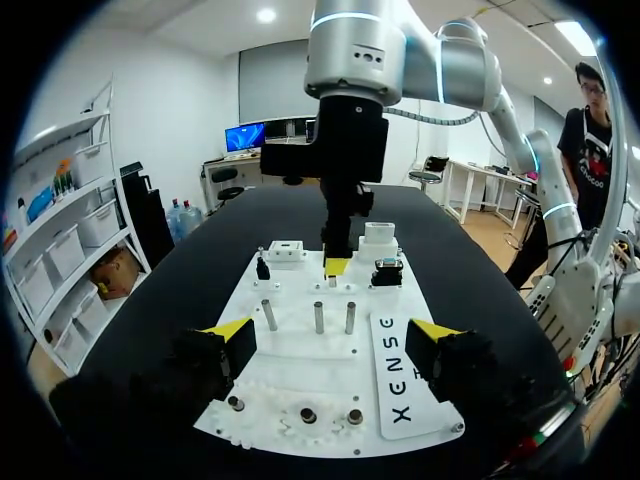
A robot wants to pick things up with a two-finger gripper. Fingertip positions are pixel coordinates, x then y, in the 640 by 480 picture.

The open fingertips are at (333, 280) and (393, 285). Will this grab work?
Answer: No

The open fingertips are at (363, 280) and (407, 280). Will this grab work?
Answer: Yes

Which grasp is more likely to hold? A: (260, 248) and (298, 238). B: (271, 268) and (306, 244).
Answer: B

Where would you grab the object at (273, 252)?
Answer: [[261, 257], [309, 250]]

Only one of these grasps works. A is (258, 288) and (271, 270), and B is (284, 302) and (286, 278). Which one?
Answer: A

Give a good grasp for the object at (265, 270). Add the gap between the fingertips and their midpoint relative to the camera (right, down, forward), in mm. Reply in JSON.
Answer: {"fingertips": [[257, 292], [270, 266]], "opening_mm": 56, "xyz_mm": [-87, 45, 268]}

